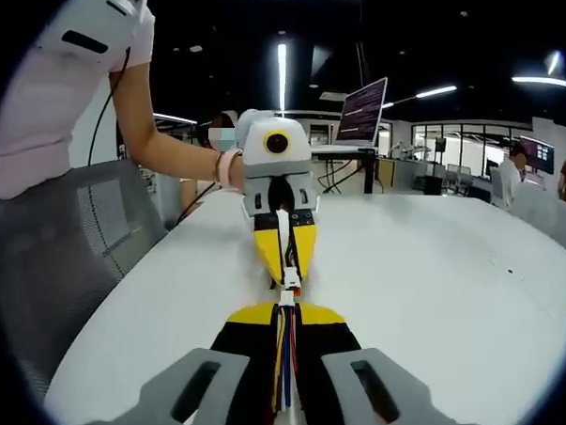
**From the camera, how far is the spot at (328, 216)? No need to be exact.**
42cm.

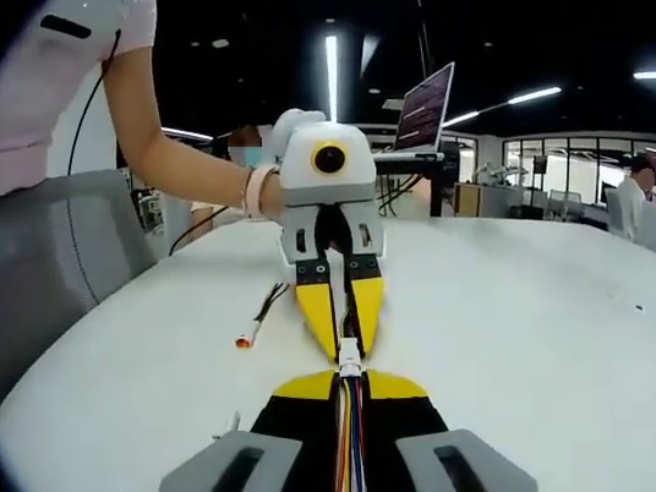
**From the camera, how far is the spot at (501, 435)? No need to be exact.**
7cm.

